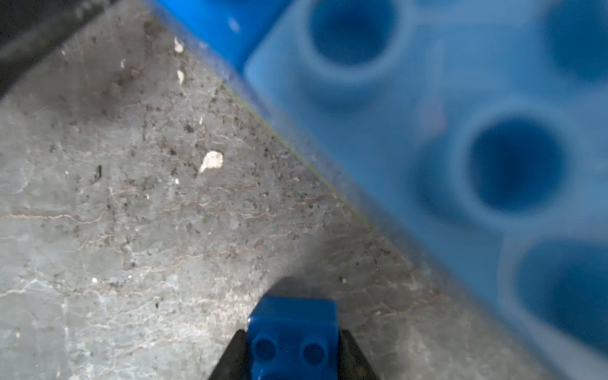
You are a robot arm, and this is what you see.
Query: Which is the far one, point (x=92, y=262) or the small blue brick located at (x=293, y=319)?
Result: point (x=92, y=262)
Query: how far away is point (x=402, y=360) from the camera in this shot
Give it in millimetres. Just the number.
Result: 96
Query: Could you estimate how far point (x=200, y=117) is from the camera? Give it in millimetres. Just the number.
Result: 108
